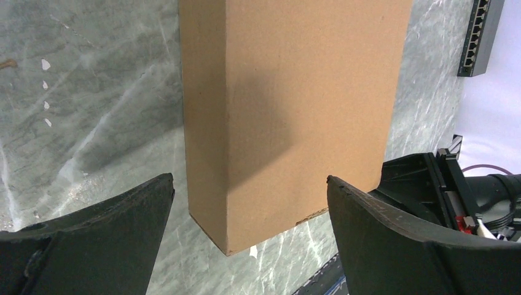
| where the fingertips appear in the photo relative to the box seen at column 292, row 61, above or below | below |
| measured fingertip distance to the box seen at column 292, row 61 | 7.4 cm |
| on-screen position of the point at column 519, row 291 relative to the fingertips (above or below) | below |
